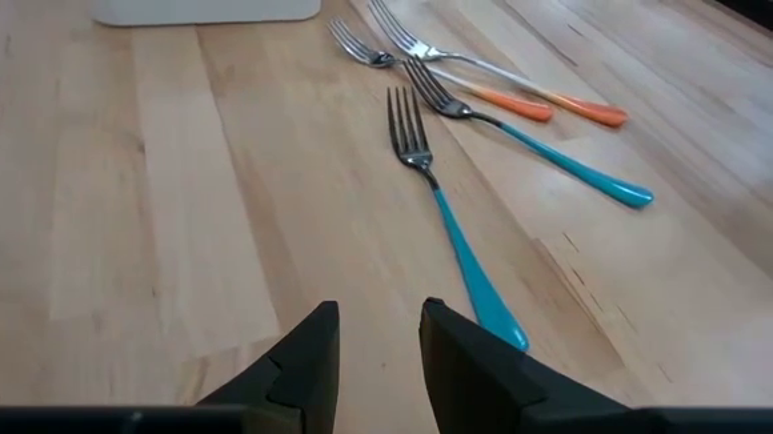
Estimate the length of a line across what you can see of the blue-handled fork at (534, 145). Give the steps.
Real size: about 17.4 cm
Edge pixels: (408, 74), (643, 207)
Size in the image = sqrt((643 - 408)^2 + (207 - 74)^2) = 270 px
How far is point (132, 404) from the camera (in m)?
0.163
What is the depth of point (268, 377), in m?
0.066
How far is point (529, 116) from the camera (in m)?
0.296
